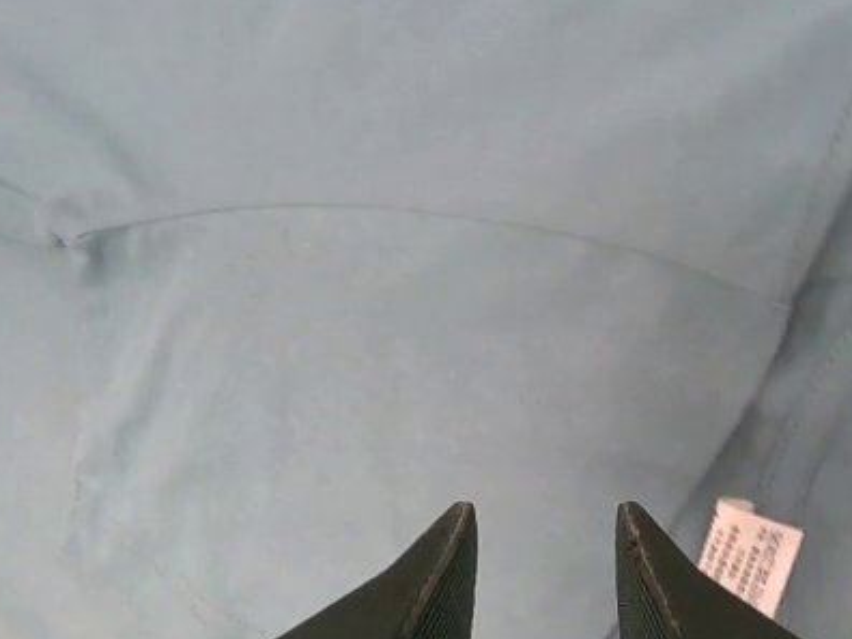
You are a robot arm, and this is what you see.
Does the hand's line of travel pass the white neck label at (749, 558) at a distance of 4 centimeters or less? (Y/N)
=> N.
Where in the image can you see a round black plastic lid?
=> No round black plastic lid visible.
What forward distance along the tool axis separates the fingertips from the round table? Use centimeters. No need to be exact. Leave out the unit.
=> No round table in this image.
